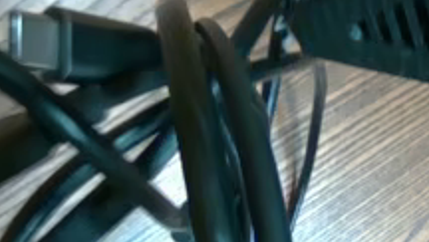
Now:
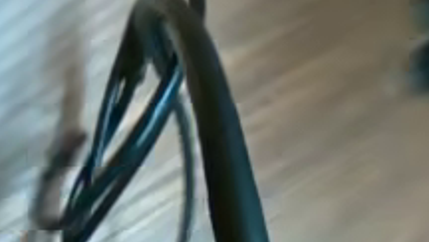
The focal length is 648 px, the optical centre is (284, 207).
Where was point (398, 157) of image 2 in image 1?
out of view
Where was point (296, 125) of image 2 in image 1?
hidden
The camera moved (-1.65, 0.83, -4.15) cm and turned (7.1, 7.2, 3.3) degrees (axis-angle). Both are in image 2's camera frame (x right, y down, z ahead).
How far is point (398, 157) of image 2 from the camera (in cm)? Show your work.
In image 1: out of view, so can't triangulate
Depth ≈ 40.1 cm
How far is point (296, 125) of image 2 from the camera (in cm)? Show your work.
In image 1: hidden, so can't triangulate
Depth ≈ 35.7 cm
